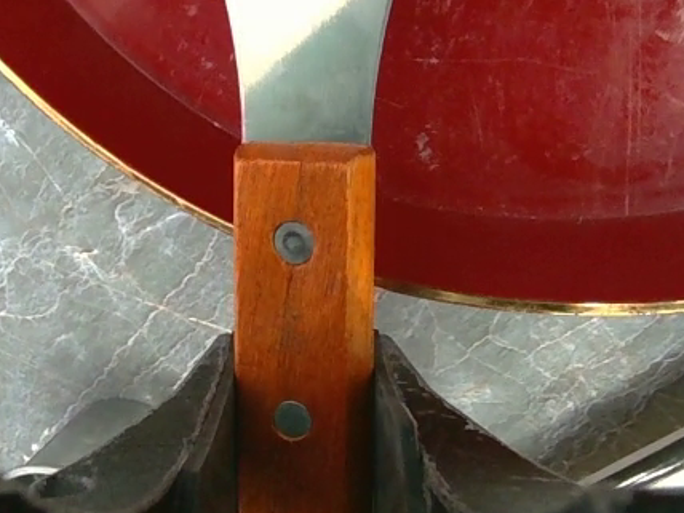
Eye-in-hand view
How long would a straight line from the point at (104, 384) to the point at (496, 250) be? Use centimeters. about 12.6 centimeters
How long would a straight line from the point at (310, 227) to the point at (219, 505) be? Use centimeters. about 4.2 centimeters
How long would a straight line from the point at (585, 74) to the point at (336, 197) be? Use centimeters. about 6.2 centimeters
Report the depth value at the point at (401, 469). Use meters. about 0.085 meters
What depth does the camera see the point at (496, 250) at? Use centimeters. about 14.3 centimeters
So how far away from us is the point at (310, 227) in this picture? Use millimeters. about 107 millimeters
